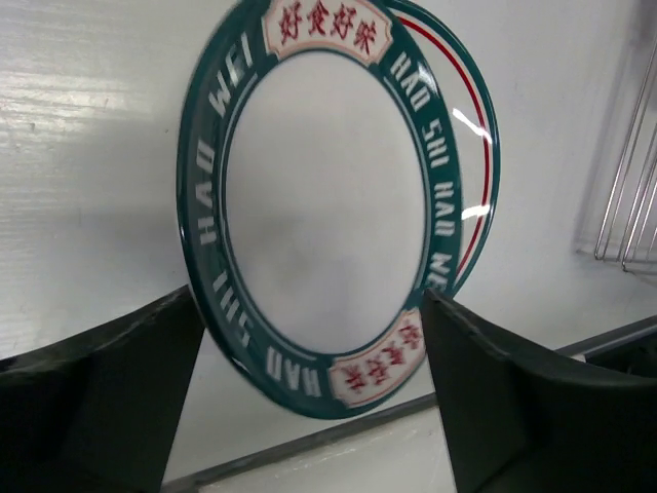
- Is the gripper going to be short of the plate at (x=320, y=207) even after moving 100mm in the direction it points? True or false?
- False.
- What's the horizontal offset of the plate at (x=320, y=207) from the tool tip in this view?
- Right by 1mm.
